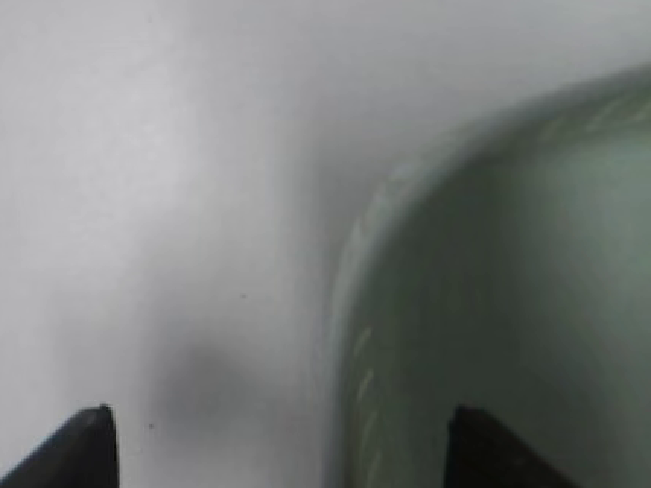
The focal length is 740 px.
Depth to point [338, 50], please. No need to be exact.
From the viewpoint of this photo, point [338, 50] is 0.16 m away.

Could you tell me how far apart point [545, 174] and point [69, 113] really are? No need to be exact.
Straight-line distance, point [545, 174] to point [69, 113]: 0.10 m.

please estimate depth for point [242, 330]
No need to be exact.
The z-distance from the camera to point [242, 330] is 0.17 m.

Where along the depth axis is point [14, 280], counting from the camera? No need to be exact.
In camera coordinates, point [14, 280] has a depth of 0.16 m.

